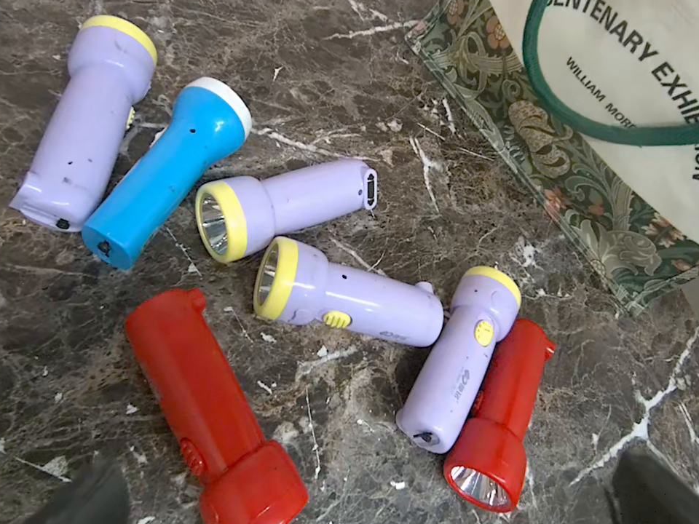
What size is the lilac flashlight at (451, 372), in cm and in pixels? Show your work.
Real span ≈ 12.1 cm
Opposite edges: (417, 445), (501, 272)
Span in pixels = √((501 - 417)² + (445 - 272)²) = 192 px
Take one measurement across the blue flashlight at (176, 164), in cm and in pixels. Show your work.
Real span ≈ 11.8 cm
Opposite edges: (105, 262), (232, 89)
Span in pixels = √((232 - 105)² + (262 - 89)²) = 215 px
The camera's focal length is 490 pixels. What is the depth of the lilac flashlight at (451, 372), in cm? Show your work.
Distance from the camera = focal length × real span / span in pixels = 490 × 12.1 / 192 = 30.9 cm
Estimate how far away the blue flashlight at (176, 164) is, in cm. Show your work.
Distance from the camera = focal length × real span / span in pixels = 490 × 11.8 / 215 = 26.9 cm
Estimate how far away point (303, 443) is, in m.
0.280
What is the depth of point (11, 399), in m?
0.228
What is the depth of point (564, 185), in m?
0.461
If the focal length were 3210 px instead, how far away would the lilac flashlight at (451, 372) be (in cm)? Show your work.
Distance from the camera = focal length × real span / span in pixels = 3210 × 12.1 / 192 = 202.3 cm
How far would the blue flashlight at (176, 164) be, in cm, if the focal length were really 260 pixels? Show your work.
Distance from the camera = focal length × real span / span in pixels = 260 × 11.8 / 215 = 14.3 cm
